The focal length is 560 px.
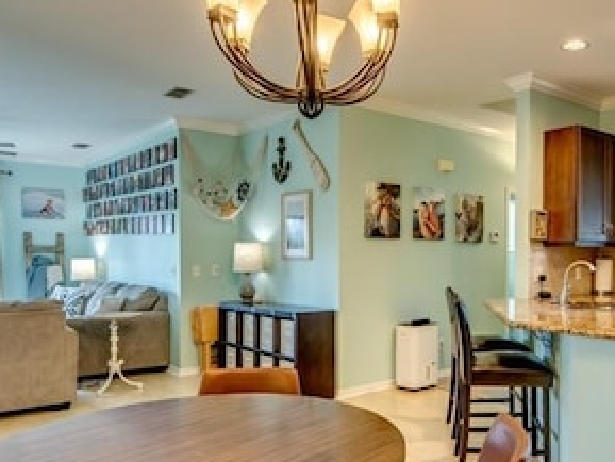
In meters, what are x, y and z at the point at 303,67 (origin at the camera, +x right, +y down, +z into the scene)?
(0.01, -0.59, 2.12)

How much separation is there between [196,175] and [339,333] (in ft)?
7.72

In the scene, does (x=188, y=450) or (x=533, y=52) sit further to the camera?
(x=533, y=52)

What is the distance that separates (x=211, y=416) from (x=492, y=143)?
193 inches

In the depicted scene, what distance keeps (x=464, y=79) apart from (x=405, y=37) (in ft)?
3.26

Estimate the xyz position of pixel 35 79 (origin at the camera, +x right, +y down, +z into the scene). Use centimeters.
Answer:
(-205, -115, 491)

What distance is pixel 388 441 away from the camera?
5.18ft

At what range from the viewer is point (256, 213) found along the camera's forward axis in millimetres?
6092

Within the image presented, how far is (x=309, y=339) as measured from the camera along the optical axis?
4721mm

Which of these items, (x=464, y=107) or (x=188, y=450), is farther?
(x=464, y=107)

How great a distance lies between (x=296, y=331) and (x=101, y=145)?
439 centimetres

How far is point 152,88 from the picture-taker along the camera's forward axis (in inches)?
196

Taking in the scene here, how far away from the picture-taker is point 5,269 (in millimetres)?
8748

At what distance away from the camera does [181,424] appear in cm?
187

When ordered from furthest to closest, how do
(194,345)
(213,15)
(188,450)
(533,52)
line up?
(194,345) → (533,52) → (213,15) → (188,450)

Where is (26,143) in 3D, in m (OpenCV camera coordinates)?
(-3.37, -1.04, 7.77)

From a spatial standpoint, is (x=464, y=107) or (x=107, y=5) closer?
(x=107, y=5)

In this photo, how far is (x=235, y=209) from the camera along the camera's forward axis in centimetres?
614

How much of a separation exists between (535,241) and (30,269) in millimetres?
7353

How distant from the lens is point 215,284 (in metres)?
6.25

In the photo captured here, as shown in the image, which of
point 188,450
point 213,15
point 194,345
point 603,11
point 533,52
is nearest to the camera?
point 188,450

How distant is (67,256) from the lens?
30.0 feet

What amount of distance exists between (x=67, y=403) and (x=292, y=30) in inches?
137
